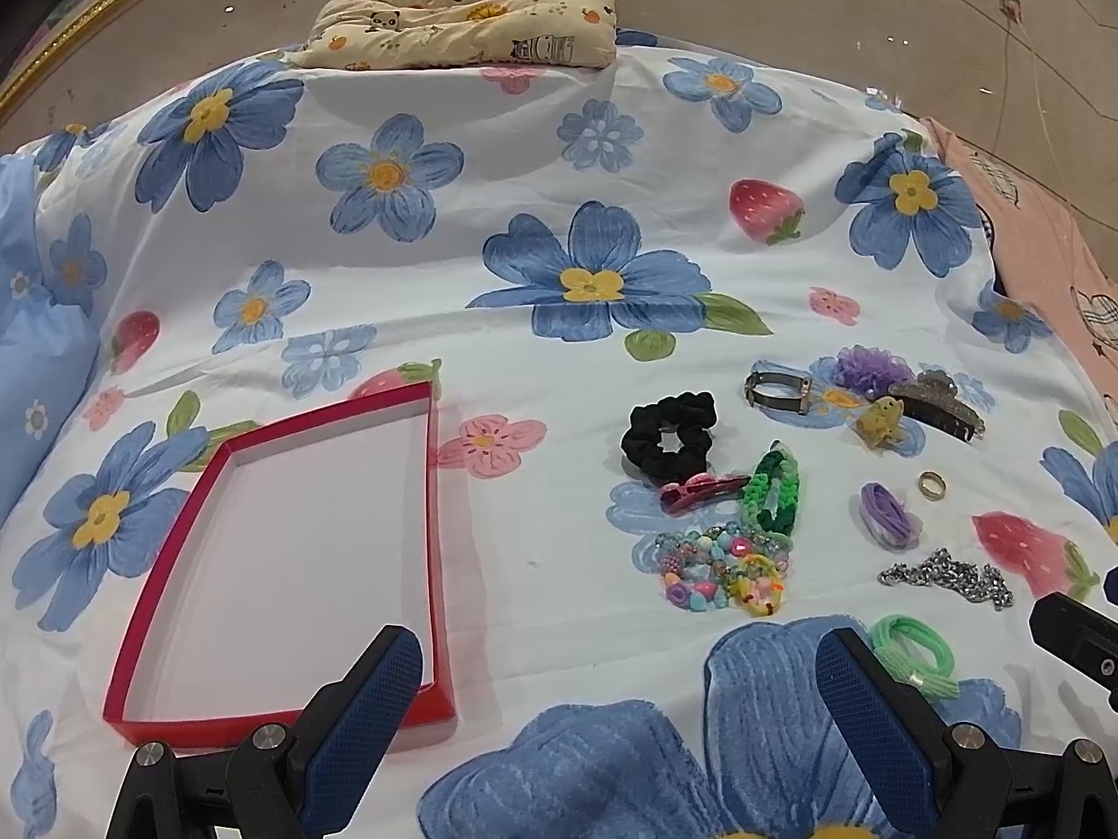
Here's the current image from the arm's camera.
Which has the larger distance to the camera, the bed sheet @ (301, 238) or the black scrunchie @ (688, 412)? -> The bed sheet
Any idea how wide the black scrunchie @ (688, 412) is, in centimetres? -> 5.9 cm
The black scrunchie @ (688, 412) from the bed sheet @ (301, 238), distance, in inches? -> 20.2 in
